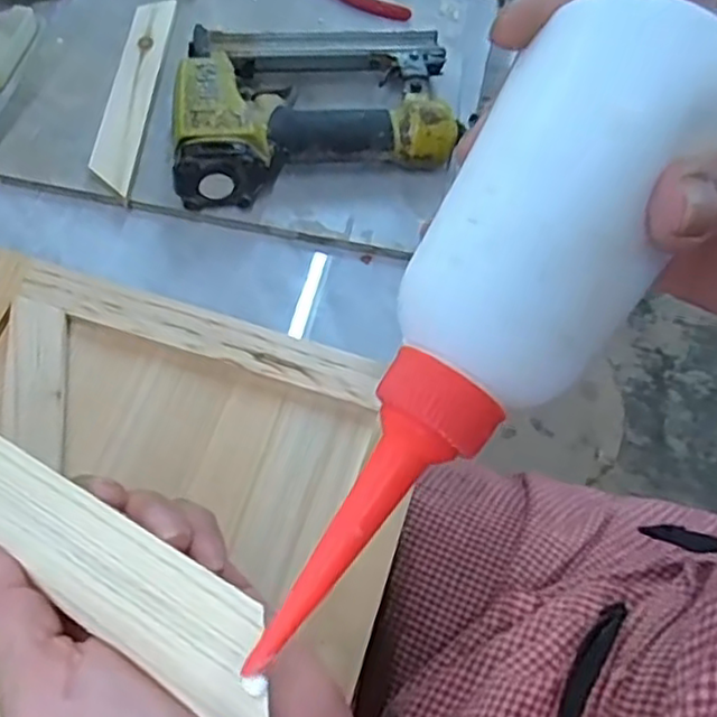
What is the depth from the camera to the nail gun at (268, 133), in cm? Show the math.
Edges: (172, 128), (464, 128)
Actual size across the line of sight ≈ 18.9 cm
Apparent size = 464 - 172 = 292 px
Focal length ≈ 750 px
Distance from the camera = focal length × actual size / apparent size = 750 × 18.9 / 292 = 48.5 cm
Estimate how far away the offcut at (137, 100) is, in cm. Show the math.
Edges: (154, 2), (106, 186)
Actual size across the line of sight ≈ 12.8 cm
Apparent size = √((154 - 106)² + (186 - 2)²) = 190 px
Distance from the camera = focal length × actual size / apparent size = 750 × 12.8 / 190 = 50.5 cm
